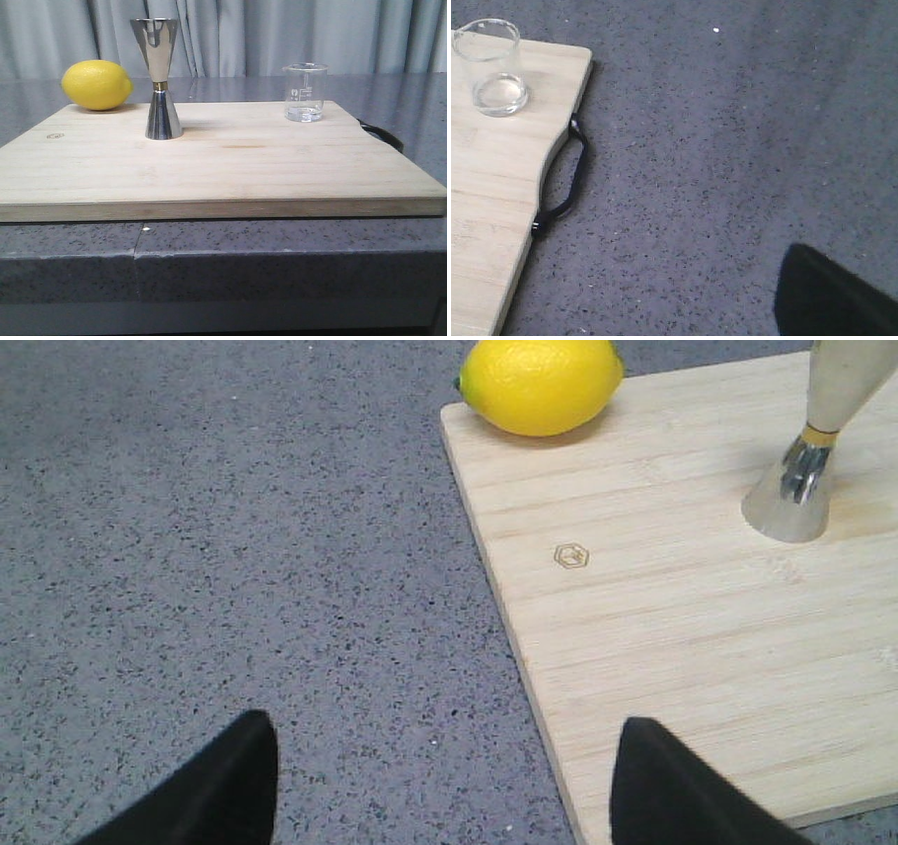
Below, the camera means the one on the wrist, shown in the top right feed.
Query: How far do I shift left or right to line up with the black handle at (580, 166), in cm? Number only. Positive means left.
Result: +1.7
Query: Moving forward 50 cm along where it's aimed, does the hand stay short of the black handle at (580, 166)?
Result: no
